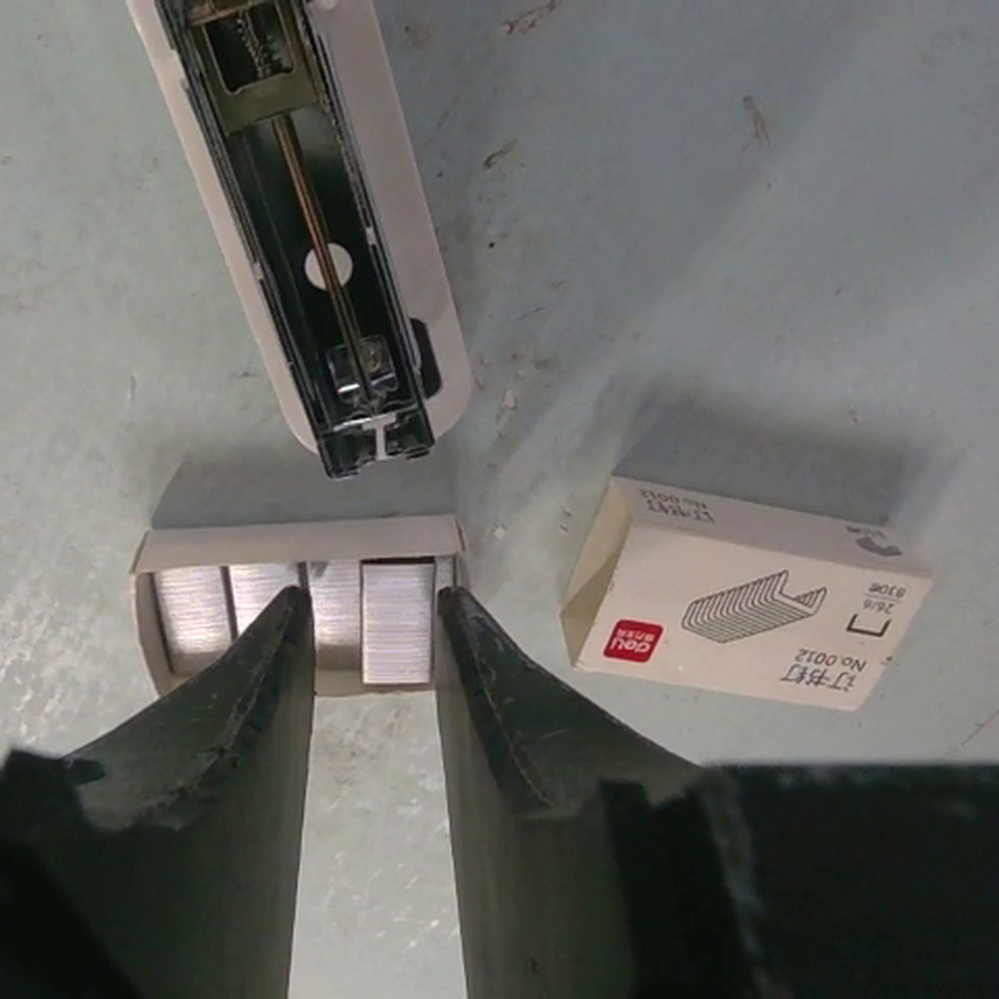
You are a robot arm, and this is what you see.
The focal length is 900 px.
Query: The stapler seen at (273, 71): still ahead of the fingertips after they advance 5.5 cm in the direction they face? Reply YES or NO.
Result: NO
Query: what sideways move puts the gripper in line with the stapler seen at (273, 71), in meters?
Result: Roughly 0.011 m left.
